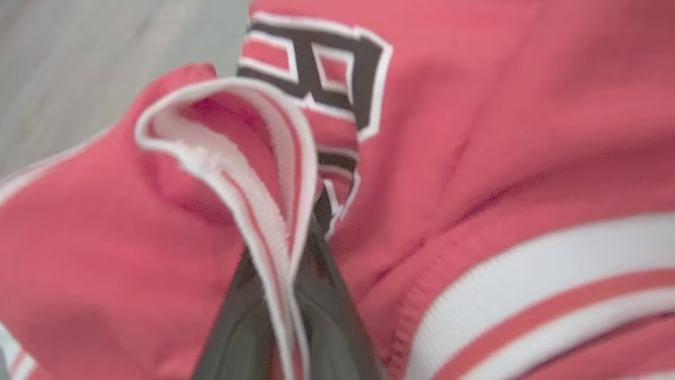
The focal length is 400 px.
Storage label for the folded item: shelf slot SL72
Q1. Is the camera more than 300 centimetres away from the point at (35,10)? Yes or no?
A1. No

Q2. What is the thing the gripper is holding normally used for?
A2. It is normally worn as clothing.

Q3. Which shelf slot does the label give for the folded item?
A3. The label gives shelf slot SL72.

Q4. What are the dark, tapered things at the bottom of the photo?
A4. The gripper's fingers

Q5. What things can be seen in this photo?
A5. A red garment with striped trim, dark gripper fingers and a greyish surface are in view.

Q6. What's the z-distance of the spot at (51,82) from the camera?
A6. 86.1 centimetres

